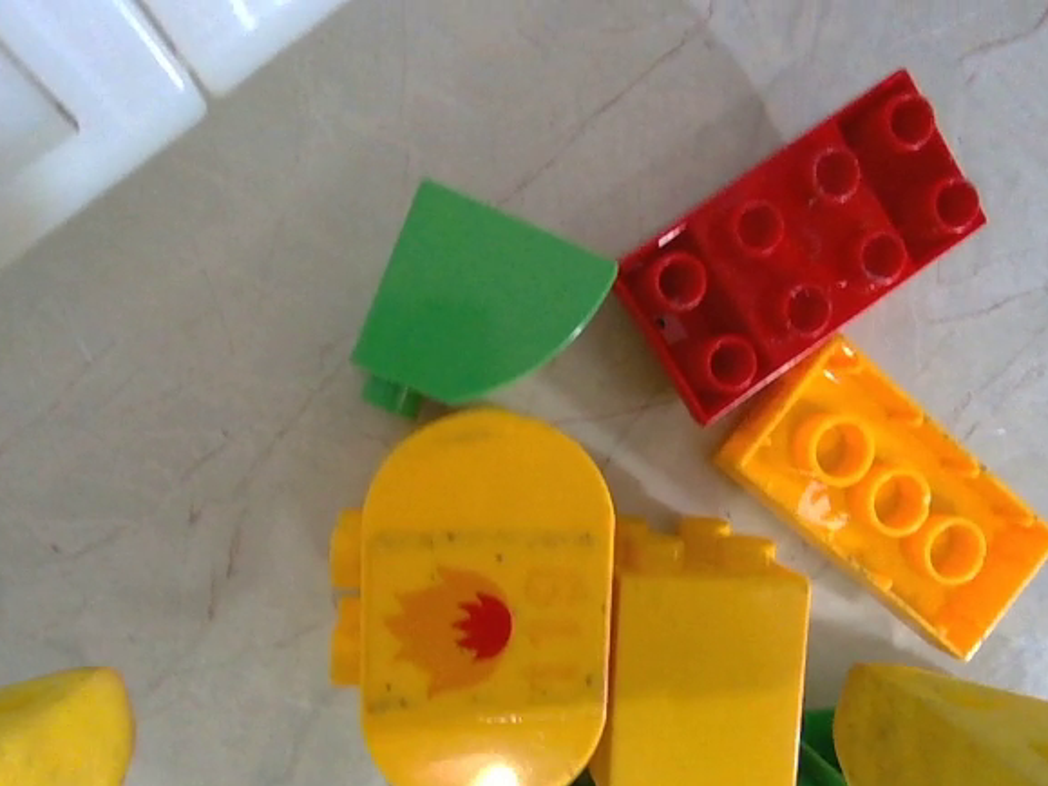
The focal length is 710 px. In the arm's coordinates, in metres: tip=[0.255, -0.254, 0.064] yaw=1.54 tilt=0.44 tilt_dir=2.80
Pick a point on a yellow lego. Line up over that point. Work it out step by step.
Yellow lego: at (838, 451)
Spot straight below the gripper: (468, 667)
Gap right in the image ≈ 0.073 m
Gap up in the image ≈ 0.029 m
Image right, in the arm's axes = (cos(yaw), sin(yaw)) = (cos(1.54), sin(1.54)) = (0.031, 1.000)
Image up, in the arm's axes = (-sin(yaw), cos(yaw)) = (-1.000, 0.031)
Move = gap right * image right + gap up * image up = 0.073 * (0.031, 1.000) + 0.029 * (-1.000, 0.031) = (-0.027, 0.074) m
Goal = tip + move = (0.255, -0.254) + (-0.027, 0.074) = (0.228, -0.180) m
Distance to move = sqrt((-0.027)^2 + 0.074^2) = 0.079 m
Lined up before the move (within 0.02 m)? 0.079 >= 0.02, so no
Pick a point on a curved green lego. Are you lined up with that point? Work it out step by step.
Curved green lego: at (484, 294)
Spot straight below the gripper: (468, 667)
Gap right in the image ≈ 0.002 m
Gap up in the image ≈ 0.055 m
Image right, in the arm's axes = (cos(yaw), sin(yaw)) = (cos(1.54), sin(1.54)) = (0.031, 1.000)
Image up, in the arm's axes = (-sin(yaw), cos(yaw)) = (-1.000, 0.031)
Move = gap right * image right + gap up * image up = 0.002 * (0.031, 1.000) + 0.055 * (-1.000, 0.031) = (-0.055, 0.004) m
Goal = tip + move = (0.255, -0.254) + (-0.055, 0.004) = (0.200, -0.250) m
Distance to move = sqrt((-0.055)^2 + 0.004^2) = 0.055 m
Lined up (within 0.02 m)? 0.055 >= 0.02, so no
